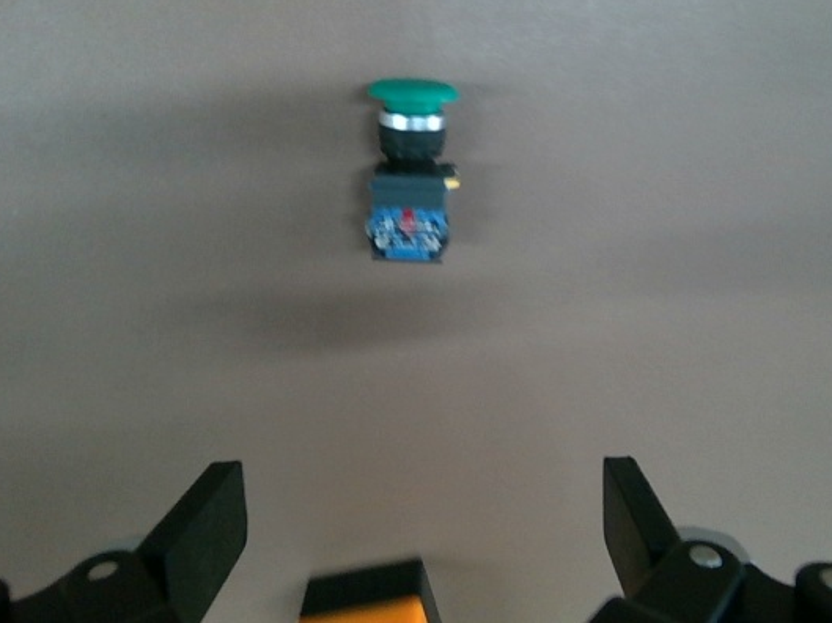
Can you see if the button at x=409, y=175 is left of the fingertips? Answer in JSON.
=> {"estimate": true}
